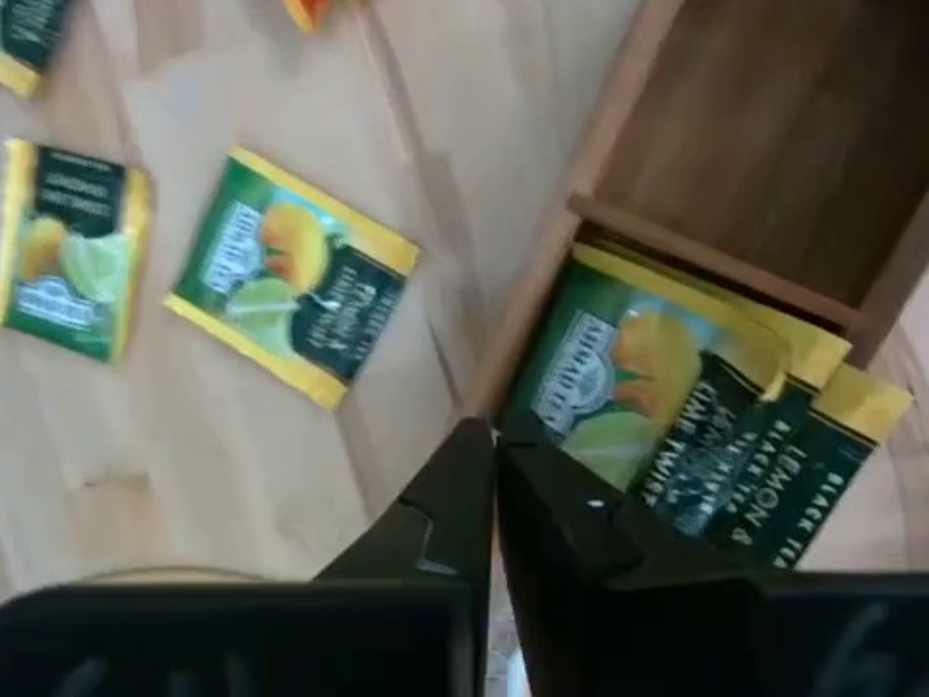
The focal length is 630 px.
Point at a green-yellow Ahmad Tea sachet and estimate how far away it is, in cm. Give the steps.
Position in the image: (293, 279)
Endpoints: (198, 228), (380, 331)
Span in the image = √((380 − 198)² + (331 − 228)²) = 209 px
True span ≈ 7.5 cm
Distance = focal length × true span ÷ span in the image = 630 × 7.5 ÷ 209 = 22.6 cm
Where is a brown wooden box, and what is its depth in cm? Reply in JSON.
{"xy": [804, 119], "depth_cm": 16.7}
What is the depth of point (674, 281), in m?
0.154
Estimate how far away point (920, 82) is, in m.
0.158
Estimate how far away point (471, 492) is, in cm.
7.6
